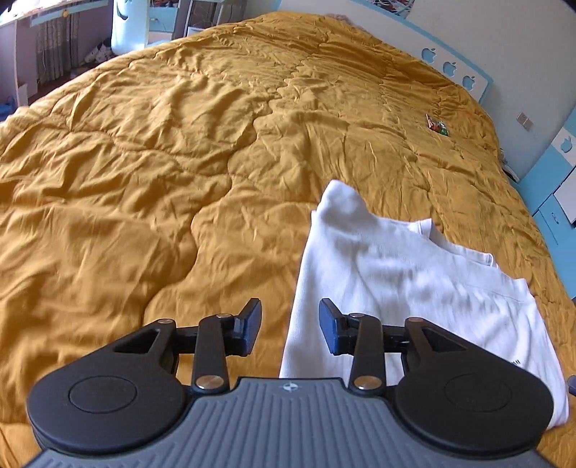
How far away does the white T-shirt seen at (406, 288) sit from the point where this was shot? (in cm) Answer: ~28 cm
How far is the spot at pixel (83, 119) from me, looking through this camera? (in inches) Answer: ~11 in
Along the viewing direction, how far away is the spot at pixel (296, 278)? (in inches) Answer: ~10 in
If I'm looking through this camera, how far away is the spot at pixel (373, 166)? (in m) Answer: ~0.43 m
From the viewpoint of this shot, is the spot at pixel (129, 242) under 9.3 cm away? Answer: no
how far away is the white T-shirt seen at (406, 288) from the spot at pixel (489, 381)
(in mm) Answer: ~249 mm
